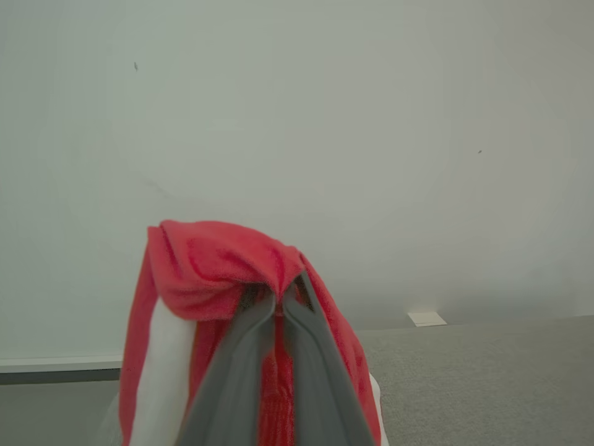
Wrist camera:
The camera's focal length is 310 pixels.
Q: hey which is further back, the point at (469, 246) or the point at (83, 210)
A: the point at (469, 246)
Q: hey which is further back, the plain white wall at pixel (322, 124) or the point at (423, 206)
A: the point at (423, 206)
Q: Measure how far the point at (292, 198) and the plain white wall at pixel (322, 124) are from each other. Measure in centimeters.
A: 11.3cm
